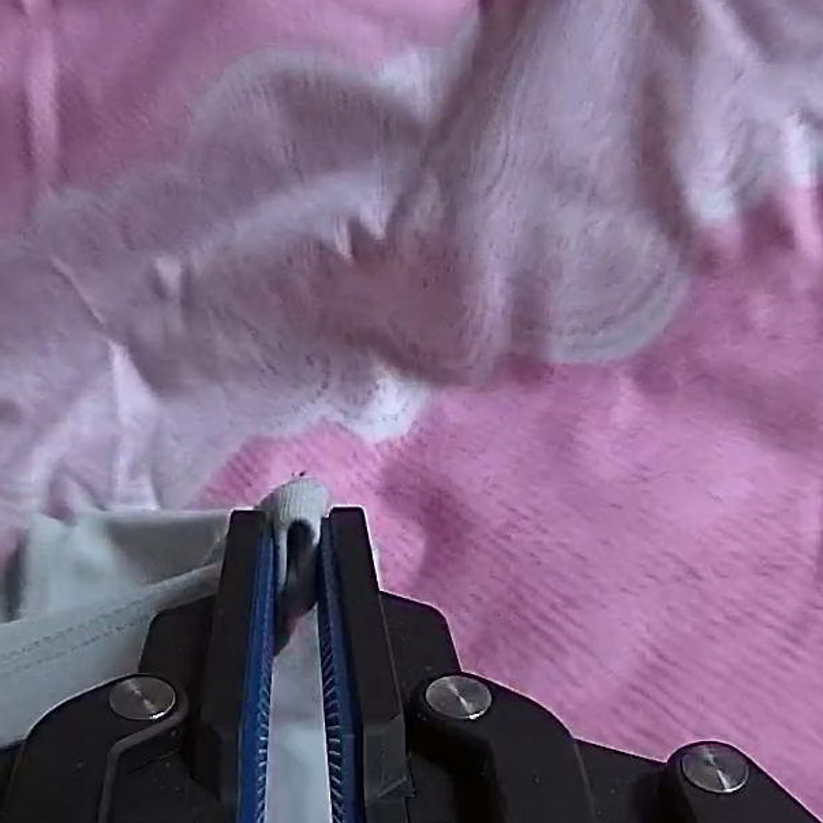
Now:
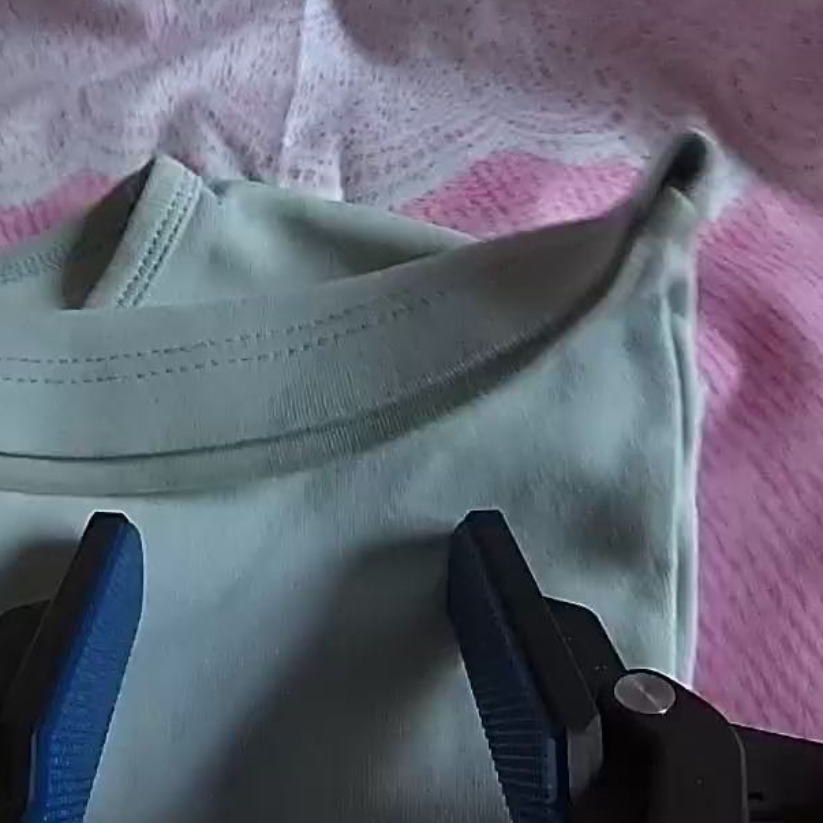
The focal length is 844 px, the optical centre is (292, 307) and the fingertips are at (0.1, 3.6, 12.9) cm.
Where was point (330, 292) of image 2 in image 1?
[140, 577]
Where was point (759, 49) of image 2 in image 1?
[400, 301]
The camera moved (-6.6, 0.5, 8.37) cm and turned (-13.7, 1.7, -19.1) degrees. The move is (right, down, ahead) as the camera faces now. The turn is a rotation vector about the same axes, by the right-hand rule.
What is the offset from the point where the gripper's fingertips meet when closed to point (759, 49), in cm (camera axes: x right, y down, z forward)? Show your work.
Same point in image 1: (400, 301)
Lens distortion: too large to triangulate
Estimated depth ≈ 15.0 cm
Right of the camera ≈ 9.7 cm
Down from the camera ≈ -5.4 cm
Offset = (right, down, depth) - fingertips = (9.7, -5.4, 15.0) - (0.1, 3.6, 12.9) = (9.6, -9.0, 2.1) cm
Between the fingers? no
